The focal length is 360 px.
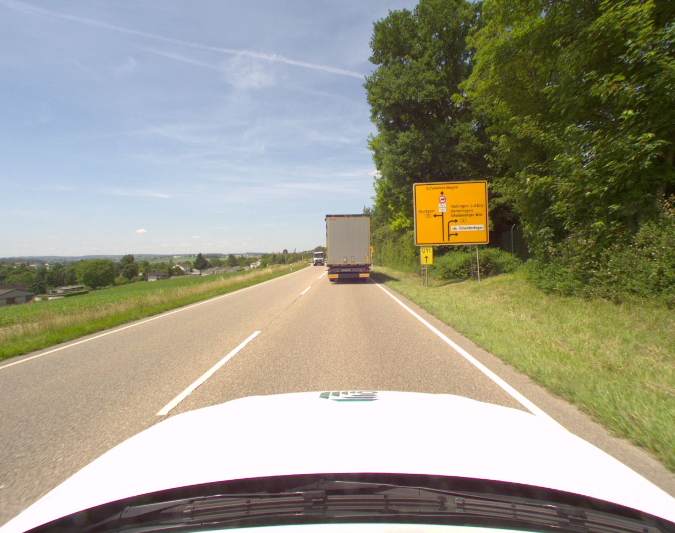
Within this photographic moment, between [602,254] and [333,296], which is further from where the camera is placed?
[333,296]

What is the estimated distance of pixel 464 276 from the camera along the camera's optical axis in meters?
19.0

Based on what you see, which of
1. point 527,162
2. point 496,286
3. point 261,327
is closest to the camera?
point 261,327

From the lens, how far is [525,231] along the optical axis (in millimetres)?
14281

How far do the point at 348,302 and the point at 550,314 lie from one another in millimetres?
6022

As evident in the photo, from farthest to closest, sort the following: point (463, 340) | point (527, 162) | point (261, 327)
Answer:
point (527, 162), point (261, 327), point (463, 340)

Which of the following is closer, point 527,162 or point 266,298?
point 527,162

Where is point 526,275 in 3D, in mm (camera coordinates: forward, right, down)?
(14203, 7578, 331)

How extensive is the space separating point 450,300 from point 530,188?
4.10 meters

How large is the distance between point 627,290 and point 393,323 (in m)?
5.67

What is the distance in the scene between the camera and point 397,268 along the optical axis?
35867 mm

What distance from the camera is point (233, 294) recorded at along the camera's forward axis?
57.2ft

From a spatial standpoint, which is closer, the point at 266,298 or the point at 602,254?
the point at 602,254

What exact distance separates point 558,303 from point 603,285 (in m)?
1.13

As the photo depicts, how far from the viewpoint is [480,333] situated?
656 centimetres

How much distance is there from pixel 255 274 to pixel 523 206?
26737mm

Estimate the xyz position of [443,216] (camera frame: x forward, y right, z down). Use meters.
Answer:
(17.24, 5.16, -2.41)

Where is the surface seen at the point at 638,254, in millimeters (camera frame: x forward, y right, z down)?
(8206, 7020, -273)

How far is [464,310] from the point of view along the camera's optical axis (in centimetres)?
929

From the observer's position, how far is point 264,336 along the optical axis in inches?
277

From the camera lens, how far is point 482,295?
13.1 meters

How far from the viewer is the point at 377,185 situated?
124 feet

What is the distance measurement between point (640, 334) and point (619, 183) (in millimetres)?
4279
